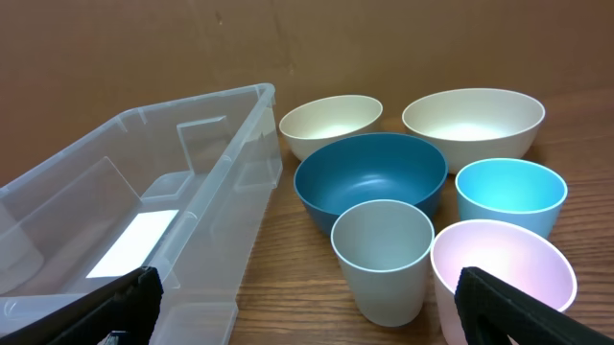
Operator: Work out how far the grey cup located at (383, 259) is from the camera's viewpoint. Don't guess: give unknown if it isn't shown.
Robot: About 28.1 centimeters.
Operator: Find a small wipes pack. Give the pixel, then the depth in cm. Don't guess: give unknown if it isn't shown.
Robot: unknown
